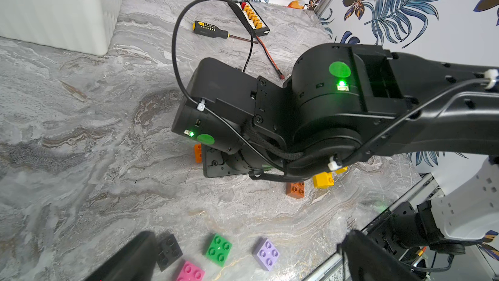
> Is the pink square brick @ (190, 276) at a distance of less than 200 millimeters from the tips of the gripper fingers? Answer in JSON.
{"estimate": false}
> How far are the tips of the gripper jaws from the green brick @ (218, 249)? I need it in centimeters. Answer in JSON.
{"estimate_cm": 25.2}
